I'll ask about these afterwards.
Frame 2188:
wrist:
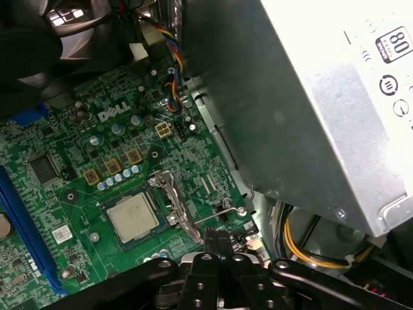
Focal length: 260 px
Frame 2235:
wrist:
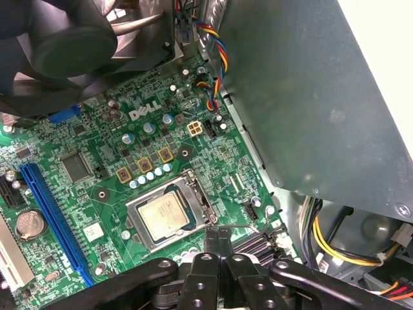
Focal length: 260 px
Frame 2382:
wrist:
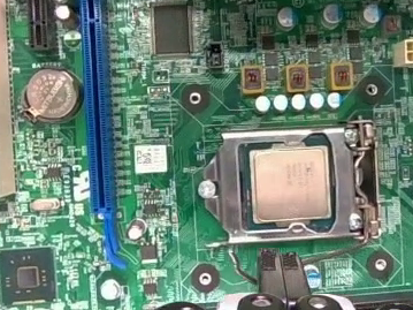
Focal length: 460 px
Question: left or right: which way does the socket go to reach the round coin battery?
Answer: left

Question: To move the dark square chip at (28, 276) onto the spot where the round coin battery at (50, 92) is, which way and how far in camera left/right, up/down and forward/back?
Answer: 0.011 m to the right, then 0.075 m up, then 0.004 m back

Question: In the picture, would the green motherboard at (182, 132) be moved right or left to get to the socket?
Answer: right

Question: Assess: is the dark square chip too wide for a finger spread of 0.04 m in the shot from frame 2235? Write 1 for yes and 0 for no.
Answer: 0

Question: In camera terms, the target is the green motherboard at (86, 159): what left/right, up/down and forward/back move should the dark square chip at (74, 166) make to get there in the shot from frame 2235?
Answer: 0.009 m to the right, then 0.005 m up, then 0.002 m forward

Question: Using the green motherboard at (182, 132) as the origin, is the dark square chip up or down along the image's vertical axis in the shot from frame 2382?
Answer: down

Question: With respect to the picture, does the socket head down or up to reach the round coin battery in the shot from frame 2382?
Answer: up

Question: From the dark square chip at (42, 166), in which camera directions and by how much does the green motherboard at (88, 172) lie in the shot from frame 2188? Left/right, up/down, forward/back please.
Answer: 0.037 m to the right, then 0.005 m down, then 0.000 m back

